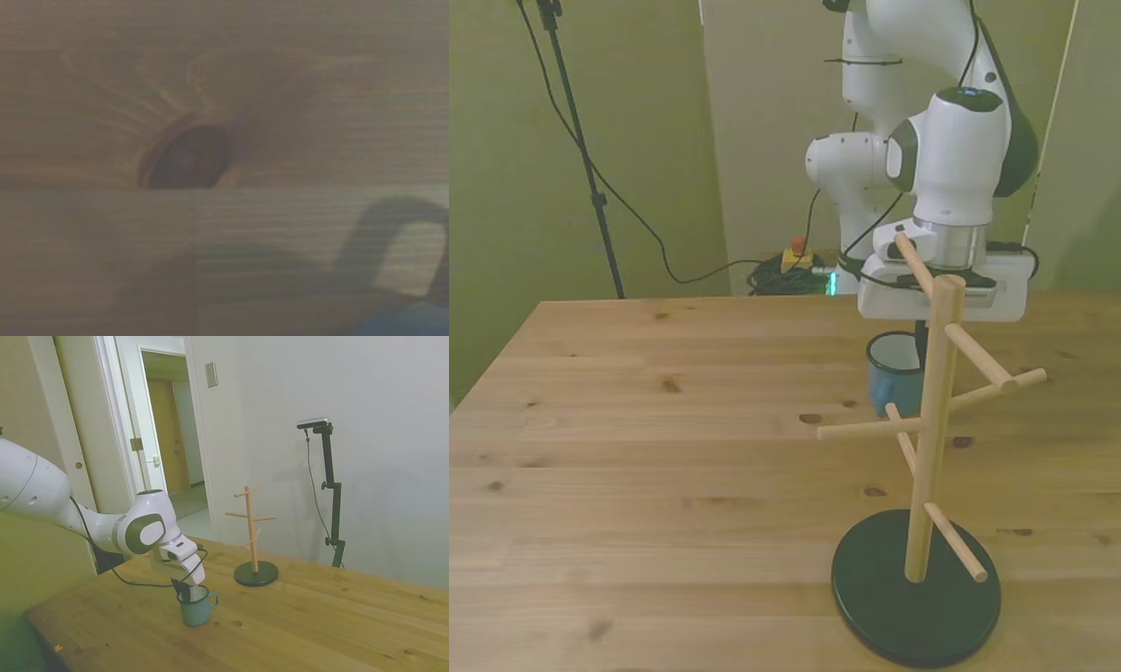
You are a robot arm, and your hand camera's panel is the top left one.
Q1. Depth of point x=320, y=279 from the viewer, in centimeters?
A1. 18.3 centimeters

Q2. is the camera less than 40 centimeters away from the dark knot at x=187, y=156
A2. yes

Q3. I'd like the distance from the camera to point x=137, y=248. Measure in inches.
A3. 7.1 inches

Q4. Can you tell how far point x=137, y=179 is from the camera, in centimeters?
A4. 18.5 centimeters

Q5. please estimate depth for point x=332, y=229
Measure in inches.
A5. 7.3 inches

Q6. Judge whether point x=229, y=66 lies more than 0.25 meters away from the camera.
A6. no

